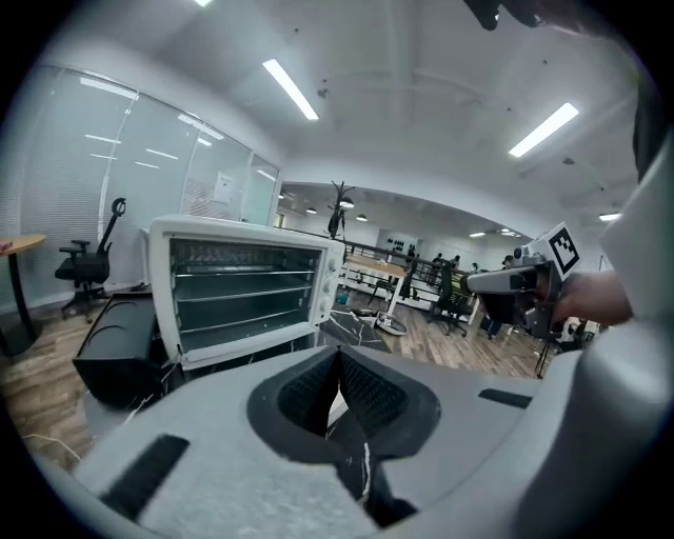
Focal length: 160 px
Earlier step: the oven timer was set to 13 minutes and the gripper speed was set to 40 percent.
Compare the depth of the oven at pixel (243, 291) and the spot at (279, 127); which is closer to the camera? the oven at pixel (243, 291)
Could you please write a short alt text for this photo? A fisheye view over a gripper shows a white countertop-style oven in a bright room with glass partitions.
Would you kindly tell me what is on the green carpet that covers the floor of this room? The visible floor is actually wood-look planking rather than green carpet.
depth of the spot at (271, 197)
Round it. approx. 3.4 metres
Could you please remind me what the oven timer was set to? The oven timer was set to 13 minutes.
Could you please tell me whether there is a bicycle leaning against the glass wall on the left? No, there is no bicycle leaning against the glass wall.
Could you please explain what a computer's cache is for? A cache keeps frequently used data close at hand so that it can be accessed more quickly.
